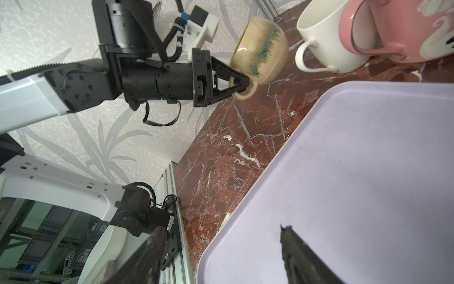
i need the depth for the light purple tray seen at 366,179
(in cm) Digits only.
17.4
